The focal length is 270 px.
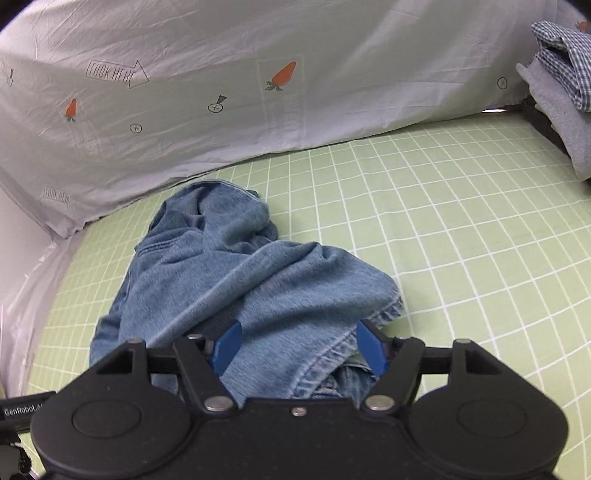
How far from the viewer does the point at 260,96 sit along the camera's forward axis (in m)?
0.414

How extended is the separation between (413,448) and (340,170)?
43.8 cm

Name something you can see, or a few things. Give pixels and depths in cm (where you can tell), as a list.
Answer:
- jeans (236,281)
- grey-white bedcover (259,92): 40.6 cm

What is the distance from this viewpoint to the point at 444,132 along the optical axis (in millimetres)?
448

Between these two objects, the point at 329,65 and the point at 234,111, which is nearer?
the point at 329,65

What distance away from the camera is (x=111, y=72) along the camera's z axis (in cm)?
31.7

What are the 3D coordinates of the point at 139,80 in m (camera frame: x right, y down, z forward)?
(-0.283, -0.308, 0.344)

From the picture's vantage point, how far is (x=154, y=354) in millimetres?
81

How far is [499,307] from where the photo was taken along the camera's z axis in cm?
23.3

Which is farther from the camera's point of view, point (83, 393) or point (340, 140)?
point (340, 140)

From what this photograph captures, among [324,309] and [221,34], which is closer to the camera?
[324,309]

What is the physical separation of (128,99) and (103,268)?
13.28 inches

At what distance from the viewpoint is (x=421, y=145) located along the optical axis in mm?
435

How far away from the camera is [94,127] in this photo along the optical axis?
0.425m

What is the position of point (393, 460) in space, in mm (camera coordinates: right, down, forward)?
(17, 38, 38)

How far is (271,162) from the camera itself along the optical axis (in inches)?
20.06

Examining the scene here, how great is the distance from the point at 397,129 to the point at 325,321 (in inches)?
17.53

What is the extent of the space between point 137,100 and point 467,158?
61.0 centimetres
